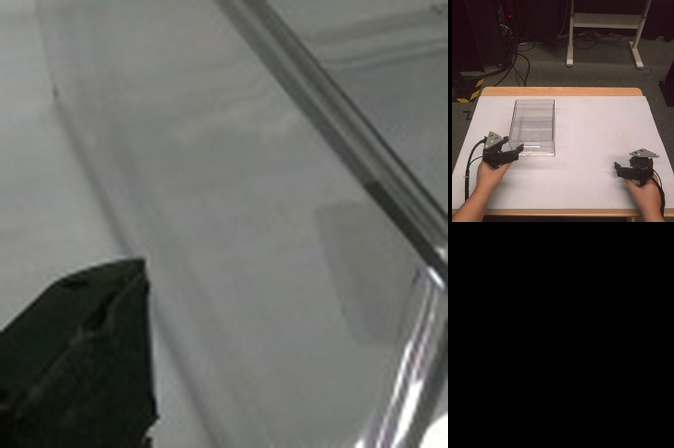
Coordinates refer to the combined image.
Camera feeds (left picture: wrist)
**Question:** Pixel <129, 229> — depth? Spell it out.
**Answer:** twenty centimetres

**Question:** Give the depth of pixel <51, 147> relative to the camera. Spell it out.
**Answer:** twenty-four centimetres

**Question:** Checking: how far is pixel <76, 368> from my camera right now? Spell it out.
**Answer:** eight centimetres

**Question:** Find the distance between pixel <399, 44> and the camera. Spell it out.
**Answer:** twenty-eight centimetres

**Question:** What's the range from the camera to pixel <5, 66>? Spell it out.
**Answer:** twenty-seven centimetres

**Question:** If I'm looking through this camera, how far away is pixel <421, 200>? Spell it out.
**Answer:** six centimetres

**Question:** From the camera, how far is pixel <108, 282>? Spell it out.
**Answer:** ten centimetres

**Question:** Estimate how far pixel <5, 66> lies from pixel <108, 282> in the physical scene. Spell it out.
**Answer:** nineteen centimetres

